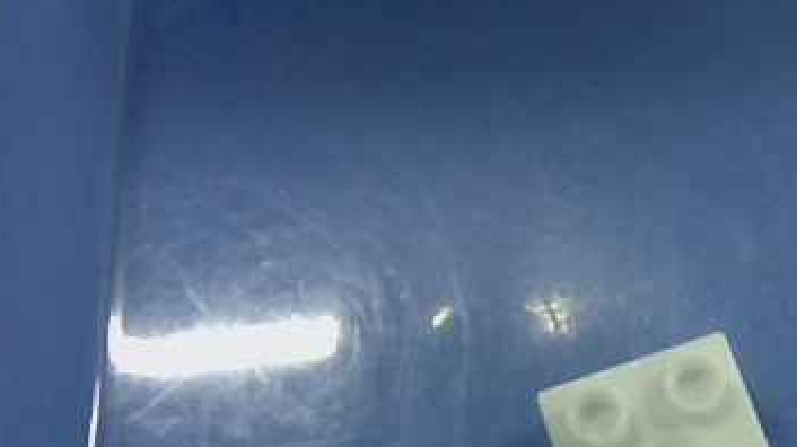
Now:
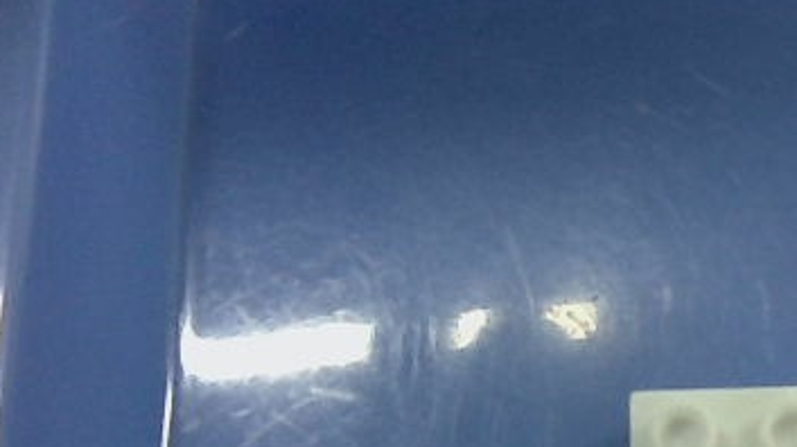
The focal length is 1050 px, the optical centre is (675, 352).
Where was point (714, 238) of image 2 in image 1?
[625, 197]
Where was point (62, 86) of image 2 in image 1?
[0, 45]
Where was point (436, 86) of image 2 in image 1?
[364, 54]
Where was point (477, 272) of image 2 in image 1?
[399, 227]
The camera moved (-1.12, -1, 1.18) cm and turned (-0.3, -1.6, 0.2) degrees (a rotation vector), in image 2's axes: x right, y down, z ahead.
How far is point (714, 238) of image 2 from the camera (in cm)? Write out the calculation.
Same point in image 1: (625, 197)
Lens distortion: small
With the camera's turn undone = (625, 197) rotated by (0.3, 1.6, -0.2) degrees = (654, 192)
Disparity in x = 654 - 714 = -60 px
Pixels from centre = 654 - 675 = -21 px
Depth = (focal length * move right - pixels from centre * move ahead) / disparity = (1050 * (-1.12) - (-21) * 1.18) / (-60) = (-1176 - (-24.78)) / (-60) = -1151.22 / (-60) = 19.2 cm
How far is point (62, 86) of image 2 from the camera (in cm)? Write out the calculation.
Same point in image 1: (0, 45)
Lens distortion: small
With the camera's turn undone = (0, 45) rotated by (0.3, 1.6, -0.2) degrees = (39, 47)
Disparity in y = 47 - 86 = -39 px
Pixels from centre = 47 - 352 = -305 px
Depth = (focal length * move down - pixels from centre * move ahead) / disparity = (1050 * (-1) - (-305) * 1.18) / (-39) = (-1050 - (-359.9)) / (-39) = -690.1 / (-39) = 17.7 cm
